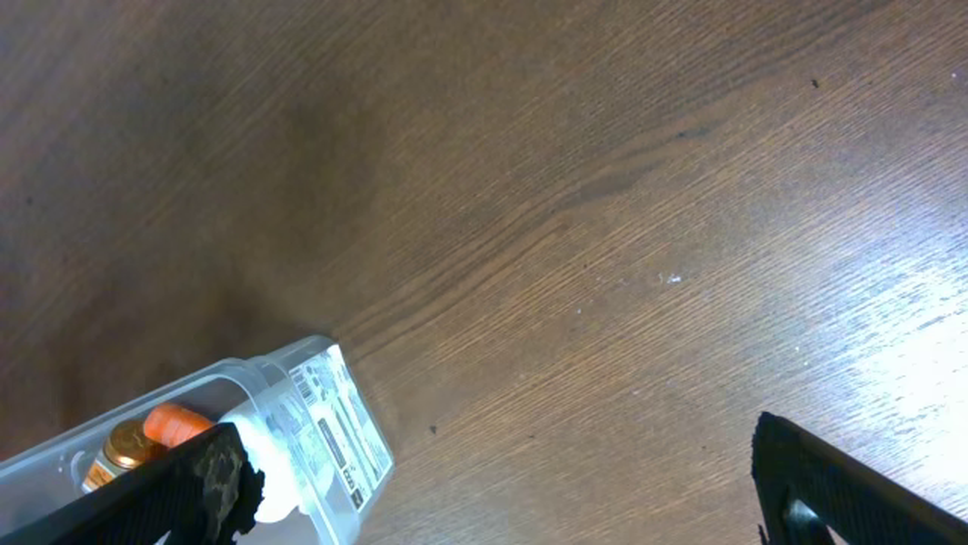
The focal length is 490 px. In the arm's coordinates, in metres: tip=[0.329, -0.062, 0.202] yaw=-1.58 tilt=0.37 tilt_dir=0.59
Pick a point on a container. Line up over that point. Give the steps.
Container: at (294, 383)
Where the gripper would land: (555, 284)
Gap right in the image: about -0.141 m
Gap up in the image: about -0.051 m
Image right, in the arm's axes = (cos(yaw), sin(yaw)) = (cos(-1.58), sin(-1.58)) = (-0.009, -1.000)
Image up, in the arm's axes = (-sin(yaw), cos(yaw)) = (1.000, -0.009)
Move = gap right * image right + gap up * image up = -0.141 * (-0.009, -1.000) + (-0.051) * (1.000, -0.009) = (-0.050, 0.141) m
New position = tip + move = (0.329, -0.062) + (-0.050, 0.141) = (0.279, 0.079) m
Distance to move = sqrt((-0.050)^2 + 0.141^2) = 0.150 m
Lined up already (within 0.02 m)? 0.150 >= 0.02, so no
